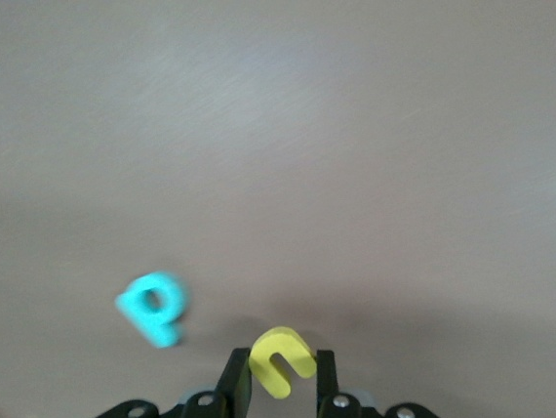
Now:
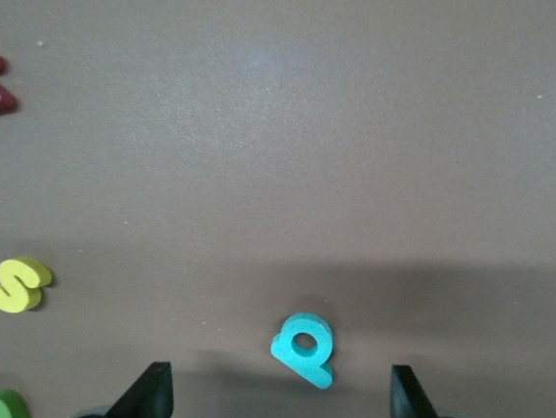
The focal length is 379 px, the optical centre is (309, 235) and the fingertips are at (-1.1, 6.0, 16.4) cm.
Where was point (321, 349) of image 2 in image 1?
[168, 309]
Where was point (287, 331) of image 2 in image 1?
[139, 285]
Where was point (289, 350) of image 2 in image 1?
[135, 303]
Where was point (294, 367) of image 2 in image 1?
[137, 322]
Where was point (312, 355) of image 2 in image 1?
[157, 313]
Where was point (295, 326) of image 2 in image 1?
[148, 282]
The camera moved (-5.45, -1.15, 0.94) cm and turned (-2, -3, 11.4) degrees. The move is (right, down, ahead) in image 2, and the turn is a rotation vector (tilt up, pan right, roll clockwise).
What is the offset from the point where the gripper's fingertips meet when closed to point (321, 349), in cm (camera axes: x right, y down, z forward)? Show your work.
Match in image 1: (168, 309)
Lens distortion: small
Corrected for the turn = (168, 309) rotated by (2, 3, -11.4) degrees = (207, 318)
Parallax in x = 207 - 321 = -114 px
Pixels from centre = 207 - 309 = -102 px
Depth = (focal length * move right - pixels from centre * move ahead) / parallax = (379 * (-5.45) - (-102) * 0.94) / (-114) = (-2065.55 - (-95.88)) / (-114) = -1969.67 / (-114) = 17.3 cm
Right of the camera = (x - centre x) * depth / focal length = (321 - 309) * 17.3 / 379 = 0.5 cm
Down from the camera = (y - centre y) * depth / focal length = (349 - 235) * 17.3 / 379 = 5.2 cm
From the fingertips = (right, down, depth) - fingertips = (0.5, 5.2, 17.3) - (-1.1, 6.0, 16.4) = (1.6, -0.8, 0.9) cm
Between the fingers? maybe
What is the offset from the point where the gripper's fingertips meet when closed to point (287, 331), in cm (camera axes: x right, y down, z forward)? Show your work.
Match in image 1: (139, 285)
Lens distortion: small
Corrected for the turn = (139, 285) rotated by (2, 3, -11.4) degrees = (174, 301)
Parallax in x = 174 - 287 = -113 px
Pixels from centre = 174 - 309 = -135 px
Depth = (focal length * move right - pixels from centre * move ahead) / parallax = (379 * (-5.45) - (-135) * 0.94) / (-113) = (-2065.55 - (-126.9)) / (-113) = -1938.65 / (-113) = 17.2 cm
Right of the camera = (x - centre x) * depth / focal length = (287 - 309) * 17.2 / 379 = -1.0 cm
Down from the camera = (y - centre y) * depth / focal length = (331 - 235) * 17.2 / 379 = 4.4 cm
From the fingertips = (right, down, depth) - fingertips = (-1.0, 4.4, 17.2) - (-1.1, 6.0, 16.4) = (0.1, -1.6, 0.8) cm
Between the fingers? maybe
